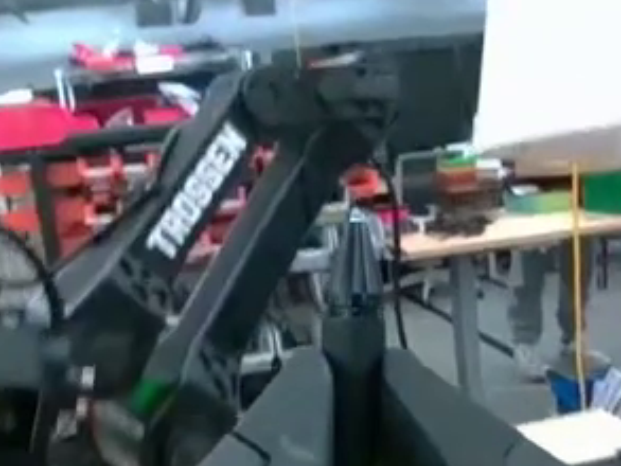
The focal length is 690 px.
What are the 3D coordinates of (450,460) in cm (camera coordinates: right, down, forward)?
(1.4, 2.3, 6.9)

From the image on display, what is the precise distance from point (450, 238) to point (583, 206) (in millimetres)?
470

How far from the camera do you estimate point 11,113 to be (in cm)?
230.0

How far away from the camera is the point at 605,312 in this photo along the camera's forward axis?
3.41 m

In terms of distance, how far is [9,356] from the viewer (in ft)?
0.88

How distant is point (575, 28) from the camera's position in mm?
225

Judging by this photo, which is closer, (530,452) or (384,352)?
(530,452)

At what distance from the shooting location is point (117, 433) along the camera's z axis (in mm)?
378

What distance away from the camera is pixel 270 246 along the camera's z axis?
0.45 meters

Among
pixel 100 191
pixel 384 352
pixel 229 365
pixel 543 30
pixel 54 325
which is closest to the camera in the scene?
pixel 384 352

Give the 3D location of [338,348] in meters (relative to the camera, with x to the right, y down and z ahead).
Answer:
(0.004, 0.017, 0.099)

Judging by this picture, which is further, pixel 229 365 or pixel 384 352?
pixel 229 365

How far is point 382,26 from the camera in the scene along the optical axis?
497.4 centimetres

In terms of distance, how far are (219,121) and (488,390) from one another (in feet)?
7.96

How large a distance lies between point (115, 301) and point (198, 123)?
5.11 inches

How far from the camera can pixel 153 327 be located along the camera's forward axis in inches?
15.37

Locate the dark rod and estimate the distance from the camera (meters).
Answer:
(348, 301), 0.104 meters

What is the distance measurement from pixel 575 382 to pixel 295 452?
244.6 cm
